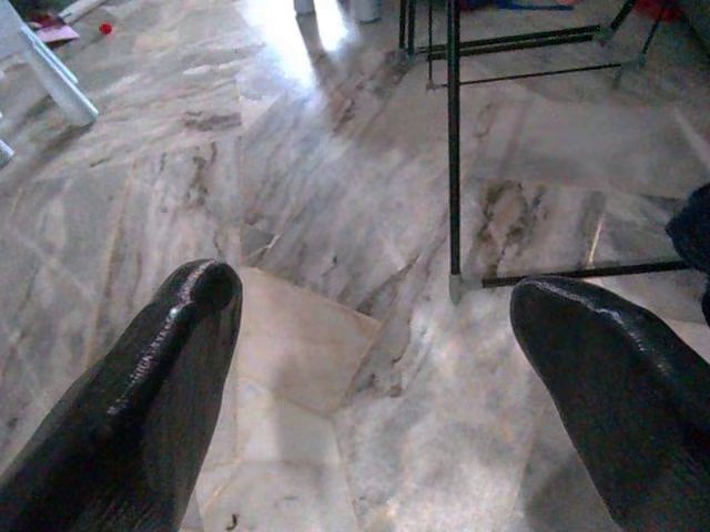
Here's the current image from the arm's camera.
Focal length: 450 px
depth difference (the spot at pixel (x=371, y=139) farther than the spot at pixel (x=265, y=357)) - 29 cm
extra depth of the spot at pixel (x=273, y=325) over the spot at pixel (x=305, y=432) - 12 cm
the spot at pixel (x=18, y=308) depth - 93 cm
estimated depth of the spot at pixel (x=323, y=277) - 89 cm
